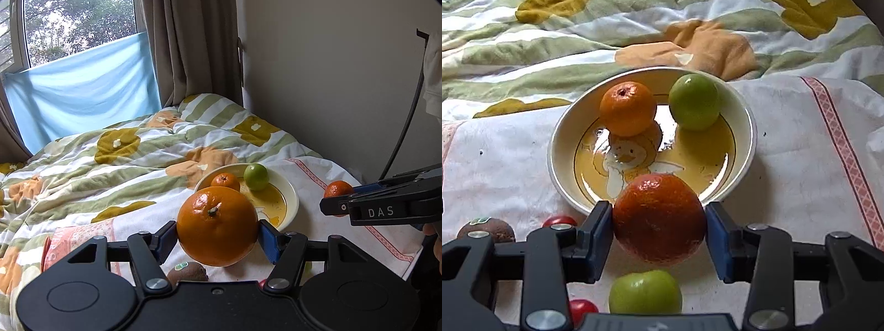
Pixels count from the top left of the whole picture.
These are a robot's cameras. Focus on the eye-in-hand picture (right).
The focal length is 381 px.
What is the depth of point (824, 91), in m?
0.398
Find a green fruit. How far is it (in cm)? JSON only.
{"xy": [694, 101], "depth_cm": 36.6}
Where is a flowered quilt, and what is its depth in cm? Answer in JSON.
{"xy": [549, 26], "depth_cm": 94.6}
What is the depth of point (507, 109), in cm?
75.9
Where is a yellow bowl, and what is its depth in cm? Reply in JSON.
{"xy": [740, 112], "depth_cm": 36.9}
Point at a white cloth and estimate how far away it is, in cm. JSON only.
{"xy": [814, 158], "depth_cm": 35.2}
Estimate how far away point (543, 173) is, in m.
0.390
